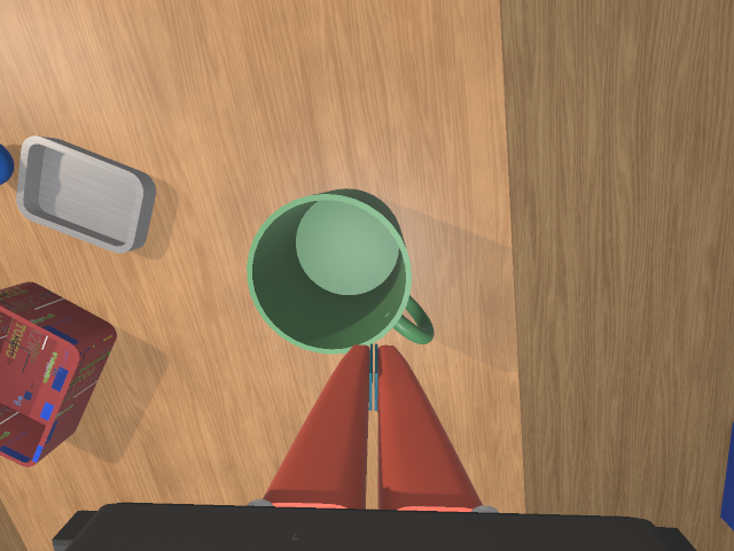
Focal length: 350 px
Q1. Could you check which is nearer to the camera, the spot at pixel (93, 457) or the mug at (334, 273)?
A1. The mug at (334, 273).

Q2. Could you check which is nearer to the camera, the spot at pixel (147, 489) or the tray at (84, 194)?
A2. The tray at (84, 194).

Q3. Could you check which is nearer to the camera, the spot at pixel (334, 342) or the spot at pixel (303, 64)?
A3. The spot at pixel (334, 342).

Q4. Could you check which is nearer to the camera, the spot at pixel (164, 161) or the spot at pixel (565, 206)?
A4. The spot at pixel (164, 161).

Q5. Depth of the spot at pixel (154, 218) from the viewer? Roughly is fine.
A5. 29 centimetres.

Q6. Distance between the mug at (334, 273) and the tray at (84, 194) please
Roughly is fine.
A6. 21 centimetres.

Q7. What's the as-the-crow-flies distance from the spot at pixel (93, 457) to the spot at pixel (164, 161)? Roughly is fine.
A7. 31 centimetres.

